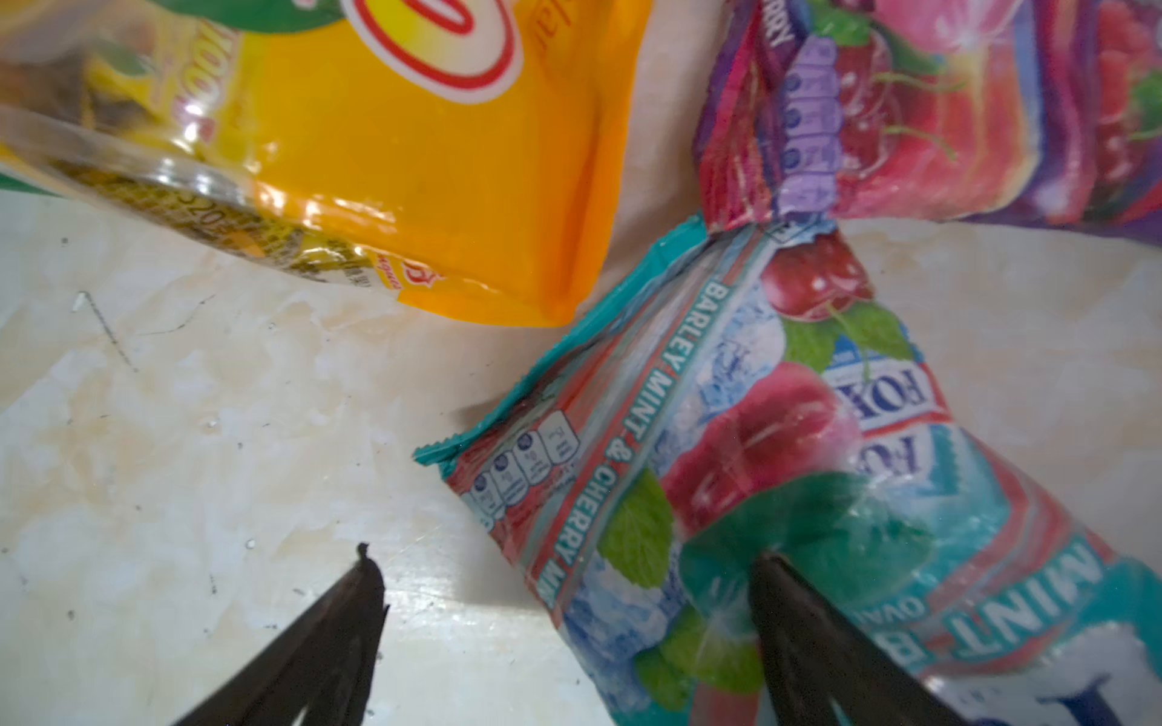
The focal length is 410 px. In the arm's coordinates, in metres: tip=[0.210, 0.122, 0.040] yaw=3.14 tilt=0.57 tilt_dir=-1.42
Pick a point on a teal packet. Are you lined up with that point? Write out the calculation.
Teal packet: pixel (724, 403)
Spot straight below the gripper: (562, 561)
Offset right in the picture ≈ 0.039 m
Offset up in the picture ≈ 0.038 m
Picture right, in the arm's axes = (cos(yaw), sin(yaw)) = (cos(3.14), sin(3.14)) = (-1.000, 0.002)
Picture up, in the arm's axes = (-sin(yaw), cos(yaw)) = (-0.002, -1.000)
Move = offset right * picture right + offset up * picture up = 0.039 * (-1.000, 0.002) + 0.038 * (-0.002, -1.000) = (-0.039, -0.038) m
Target = tip + move = (0.210, 0.122) + (-0.039, -0.038) = (0.171, 0.084) m
Length of the move = sqrt((-0.039)^2 + (-0.038)^2) = 0.054 m
Lined up (within 0.02 m)? 0.054 >= 0.02, so no
